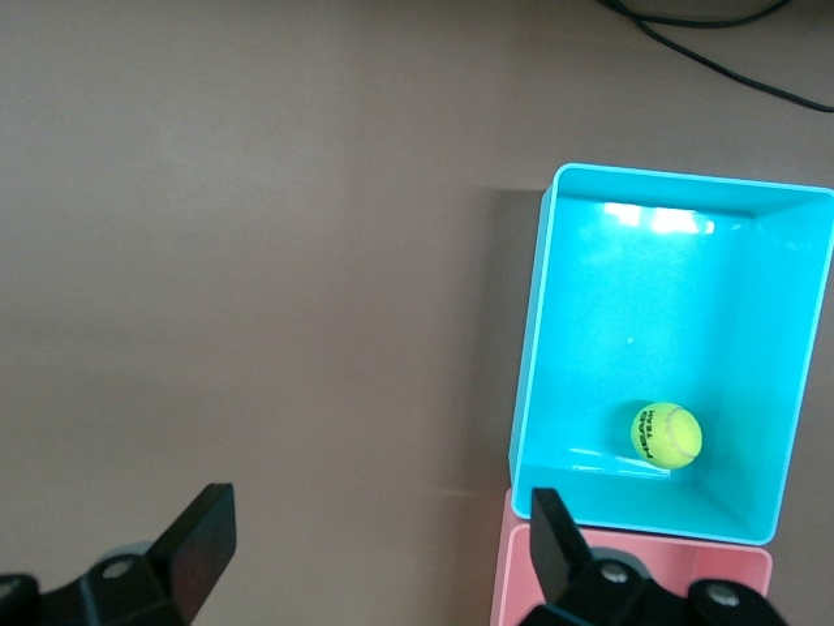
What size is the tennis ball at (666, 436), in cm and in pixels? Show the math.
Actual span ≈ 6.3 cm
Opposite edges: (666, 403), (666, 468)
Apparent span = 468 − 403 = 65 px
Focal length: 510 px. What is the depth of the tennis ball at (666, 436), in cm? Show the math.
Distance from the camera = focal length × actual span / apparent span = 510 × 6.3 / 65 = 49.4 cm
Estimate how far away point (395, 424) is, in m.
0.560
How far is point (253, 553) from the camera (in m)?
0.585
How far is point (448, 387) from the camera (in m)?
0.553
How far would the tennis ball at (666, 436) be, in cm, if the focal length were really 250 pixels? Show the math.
Distance from the camera = focal length × actual span / apparent span = 250 × 6.3 / 65 = 24.2 cm
